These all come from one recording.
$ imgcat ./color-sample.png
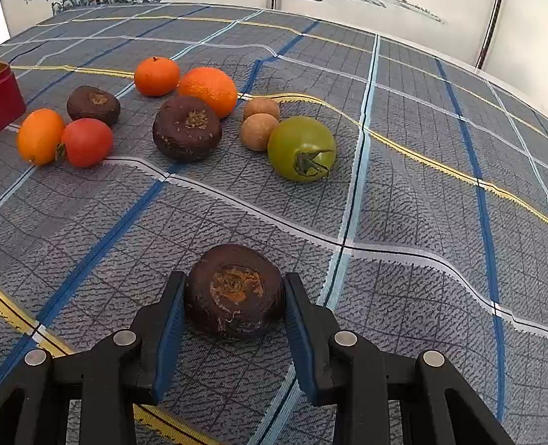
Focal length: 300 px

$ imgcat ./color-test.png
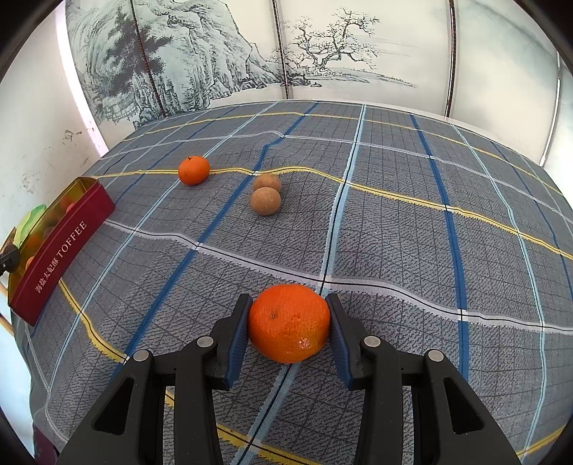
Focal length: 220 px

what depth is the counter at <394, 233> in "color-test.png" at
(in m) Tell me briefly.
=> Roughly 0.160 m.
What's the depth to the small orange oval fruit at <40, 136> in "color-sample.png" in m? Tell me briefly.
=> Estimated at 0.145 m.
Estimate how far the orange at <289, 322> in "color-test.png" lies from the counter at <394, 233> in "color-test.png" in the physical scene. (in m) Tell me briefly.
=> About 0.117 m.
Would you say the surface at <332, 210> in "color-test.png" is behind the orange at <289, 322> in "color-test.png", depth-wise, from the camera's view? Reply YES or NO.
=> YES
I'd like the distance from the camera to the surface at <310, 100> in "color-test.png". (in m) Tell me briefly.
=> Roughly 0.441 m from the viewpoint.
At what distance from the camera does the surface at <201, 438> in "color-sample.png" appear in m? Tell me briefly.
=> About 0.091 m.
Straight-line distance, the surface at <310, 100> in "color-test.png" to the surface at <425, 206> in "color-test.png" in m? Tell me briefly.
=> About 0.408 m, straight-line.
